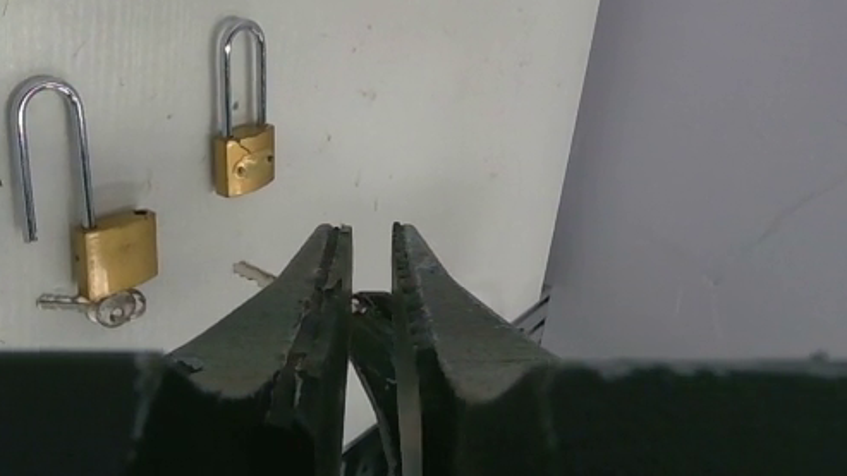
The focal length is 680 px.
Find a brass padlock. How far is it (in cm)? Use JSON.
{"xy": [241, 148], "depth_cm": 28.3}
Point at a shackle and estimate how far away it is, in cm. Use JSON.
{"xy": [35, 85], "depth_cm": 21.1}
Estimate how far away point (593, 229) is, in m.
0.757
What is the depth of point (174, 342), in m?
0.290
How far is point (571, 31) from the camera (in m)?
0.631
